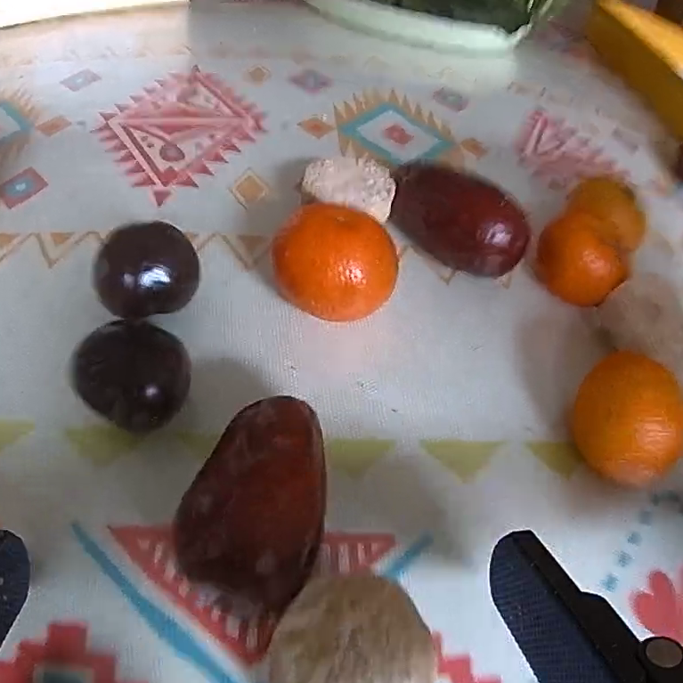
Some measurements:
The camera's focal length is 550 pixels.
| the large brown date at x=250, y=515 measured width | 3 centimetres |
